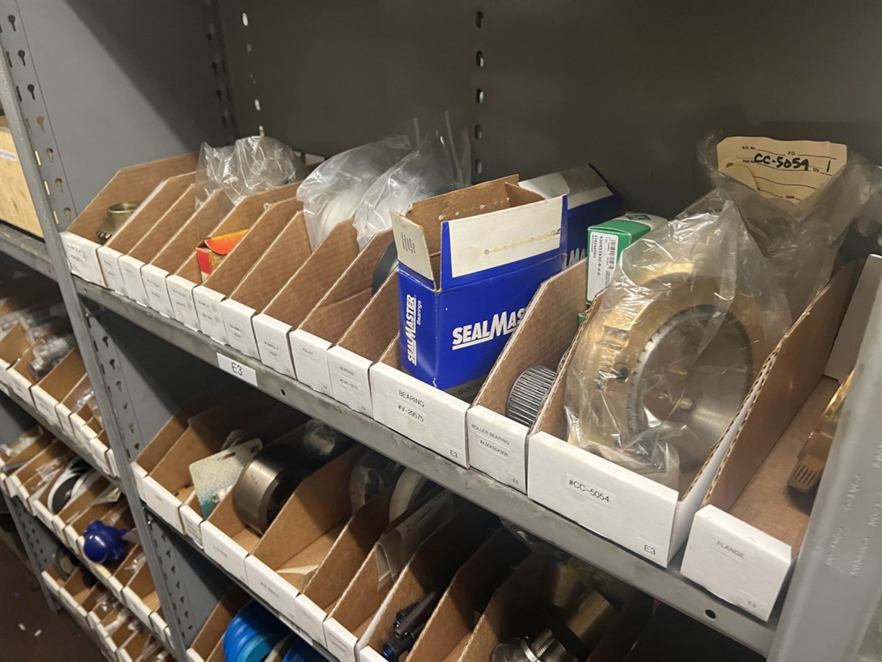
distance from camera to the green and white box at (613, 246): 28.6 inches
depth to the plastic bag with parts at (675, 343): 25.8 inches
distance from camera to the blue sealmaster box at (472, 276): 27.7 inches
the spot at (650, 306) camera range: 25.4 inches
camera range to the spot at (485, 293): 28.2 inches
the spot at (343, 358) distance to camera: 30.9 inches
